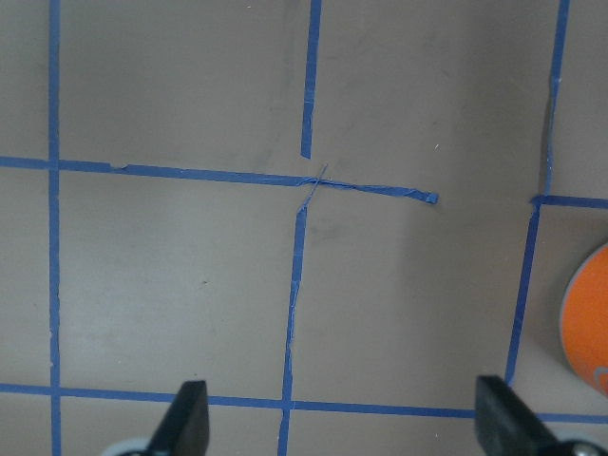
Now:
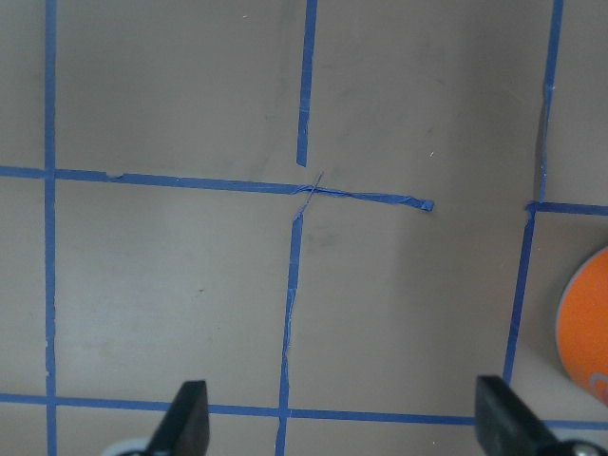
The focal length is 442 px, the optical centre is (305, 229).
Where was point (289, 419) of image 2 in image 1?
[292, 411]
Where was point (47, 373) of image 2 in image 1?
[52, 364]
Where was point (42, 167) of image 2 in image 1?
[46, 158]
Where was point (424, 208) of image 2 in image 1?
[428, 201]
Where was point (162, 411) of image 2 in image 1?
[165, 406]
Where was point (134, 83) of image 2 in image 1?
[138, 74]
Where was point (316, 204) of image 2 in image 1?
[320, 196]
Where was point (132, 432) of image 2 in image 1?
[135, 426]
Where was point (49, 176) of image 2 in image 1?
[53, 167]
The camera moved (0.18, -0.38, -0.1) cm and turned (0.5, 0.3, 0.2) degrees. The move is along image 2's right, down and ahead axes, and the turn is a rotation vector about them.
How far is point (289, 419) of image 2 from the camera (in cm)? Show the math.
Same point in image 1: (292, 411)
Lens distortion: small
With the camera's turn undone = (292, 411) rotated by (-0.5, -0.3, -0.2) degrees = (290, 416)
Shift in y = 416 - 419 = -3 px, too small to triangulate
Depth by eye ≈ 47.1 cm
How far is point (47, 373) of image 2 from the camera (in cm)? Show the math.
Same point in image 1: (52, 364)
Lens distortion: small
With the camera's turn undone = (52, 364) rotated by (-0.5, -0.3, -0.2) degrees = (49, 370)
Shift in y = 370 - 373 = -3 px, too small to triangulate
Depth by eye ≈ 45.6 cm
